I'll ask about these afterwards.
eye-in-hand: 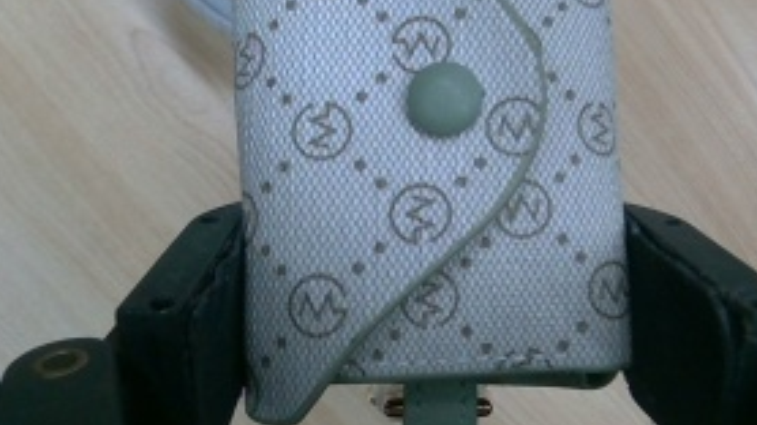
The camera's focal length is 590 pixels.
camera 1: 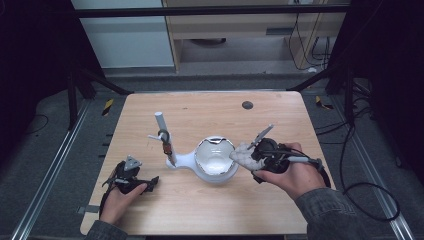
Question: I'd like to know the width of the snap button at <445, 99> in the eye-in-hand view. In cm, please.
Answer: About 1.1 cm, judging by the image.

